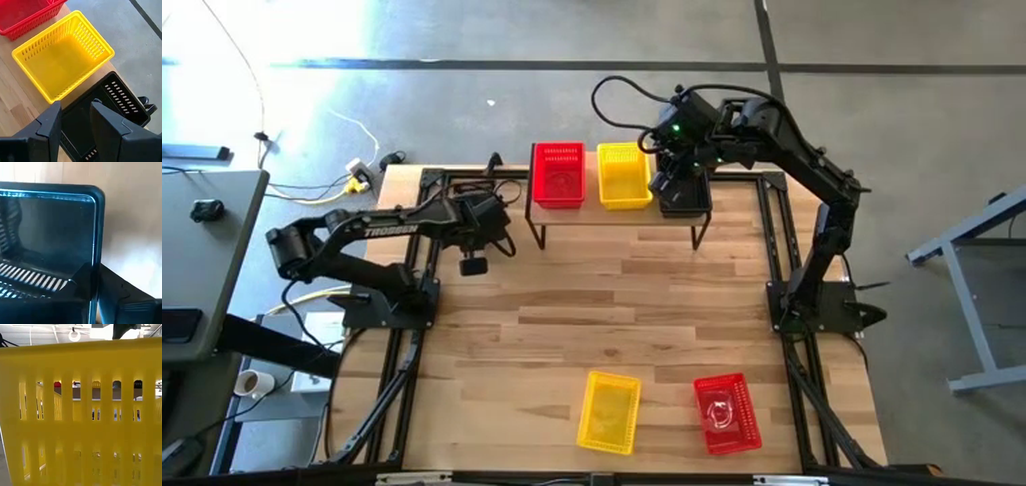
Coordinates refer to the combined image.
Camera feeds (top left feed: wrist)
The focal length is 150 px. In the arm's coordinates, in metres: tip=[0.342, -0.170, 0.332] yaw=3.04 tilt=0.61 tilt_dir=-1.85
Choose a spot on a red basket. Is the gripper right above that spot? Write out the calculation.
Red basket: pixel (17, 13)
Spot straight below the gripper: (51, 114)
Offset right in the picture ≈ -0.091 m
Offset up in the picture ≈ 0.224 m
Picture right, in the arm's axes = (cos(yaw), sin(yaw)) = (cos(3.04), sin(3.04)) = (-0.995, 0.101)
Picture up, in the arm's axes = (-sin(yaw), cos(yaw)) = (-0.101, -0.995)
Move = offset right · picture right + offset up · picture up = -0.091 · (-0.995, 0.101) + 0.224 · (-0.101, -0.995) = (0.068, -0.232) m
New position = tip + move = (0.342, -0.170) + (0.068, -0.232) = (0.410, -0.402) m
Distance to move = √(0.068² + (-0.232)²) = 0.242 m
Lined up (within 0.02 m)? 0.242 ≥ 0.02, so no
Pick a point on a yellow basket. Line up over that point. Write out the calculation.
Yellow basket: pixel (62, 61)
Spot straight below the gripper: (51, 114)
Offset right in the picture ≈ 0.013 m
Offset up in the picture ≈ 0.109 m
Picture right, in the arm's axes = (cos(yaw), sin(yaw)) = (cos(3.04), sin(3.04)) = (-0.995, 0.101)
Picture up, in the arm's axes = (-sin(yaw), cos(yaw)) = (-0.101, -0.995)
Move = offset right · picture right + offset up · picture up = 0.013 · (-0.995, 0.101) + 0.109 · (-0.101, -0.995) = (-0.024, -0.107) m
New position = tip + move = (0.342, -0.170) + (-0.024, -0.107) = (0.318, -0.277) m
Distance to move = √((-0.024)² + (-0.107)²) = 0.110 m
Lined up already (within 0.02 m)? 0.110 ≥ 0.02, so no
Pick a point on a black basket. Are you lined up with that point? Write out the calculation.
Black basket: pixel (121, 97)
Spot straight below the gripper: (51, 114)
Offset right in the picture ≈ 0.127 m
Offset up in the picture ≈ 0.030 m
Picture right, in the arm's axes = (cos(yaw), sin(yaw)) = (cos(3.04), sin(3.04)) = (-0.995, 0.101)
Picture up, in the arm's axes = (-sin(yaw), cos(yaw)) = (-0.101, -0.995)
Move = offset right · picture right + offset up · picture up = 0.127 · (-0.995, 0.101) + 0.030 · (-0.101, -0.995) = (-0.129, -0.017) m
New position = tip + move = (0.342, -0.170) + (-0.129, -0.017) = (0.213, -0.187) m
Distance to move = √((-0.129)² + (-0.017)²) = 0.130 m
Lined up (within 0.02 m)? 0.130 ≥ 0.02, so no
